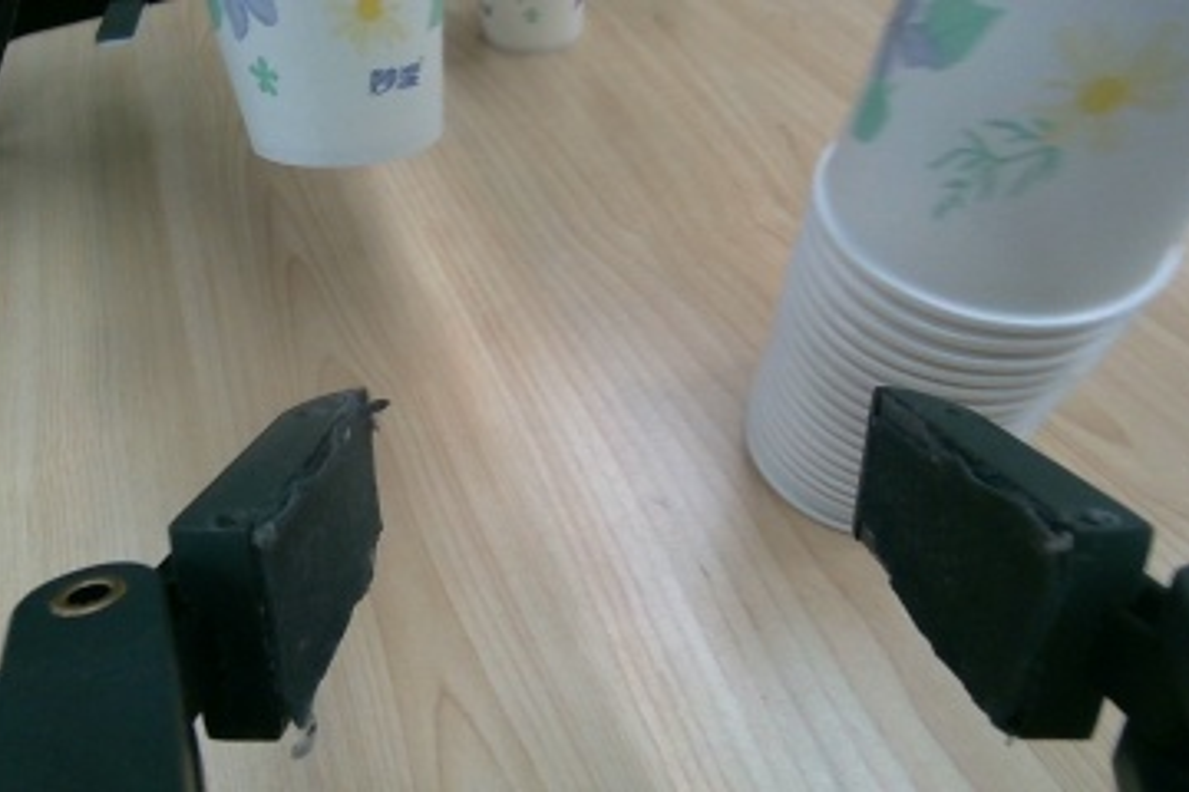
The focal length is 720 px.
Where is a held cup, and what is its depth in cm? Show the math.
Pixel: (341, 74)
Opposite edges: (232, 84), (440, 84)
Apparent span = 440 - 232 = 208 px
Real span ~ 5.3 cm
Distance from the camera = focal length * real span / apparent span = 720 * 5.3 / 208 = 18.3 cm
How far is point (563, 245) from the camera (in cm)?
28.9
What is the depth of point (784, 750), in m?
0.179
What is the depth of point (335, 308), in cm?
27.5
